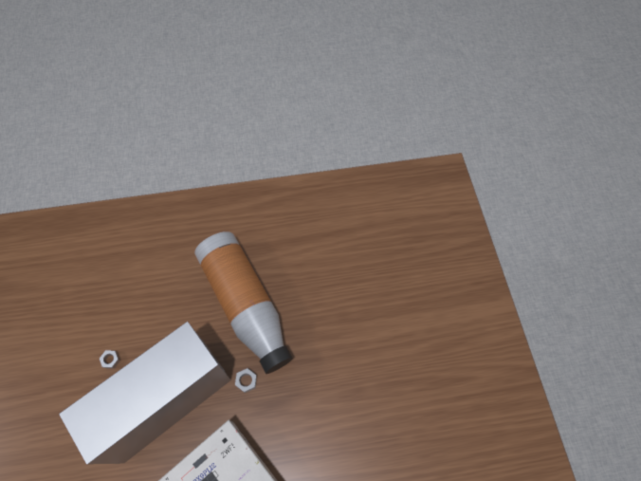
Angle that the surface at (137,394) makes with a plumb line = 90°
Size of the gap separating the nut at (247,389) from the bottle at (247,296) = 1.1 cm
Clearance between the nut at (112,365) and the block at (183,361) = 3.5 cm
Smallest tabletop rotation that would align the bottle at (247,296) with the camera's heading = 35°
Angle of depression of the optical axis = 66°
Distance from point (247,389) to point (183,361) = 9.1 cm
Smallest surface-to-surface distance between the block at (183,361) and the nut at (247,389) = 0.6 cm
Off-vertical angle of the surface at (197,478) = 90°
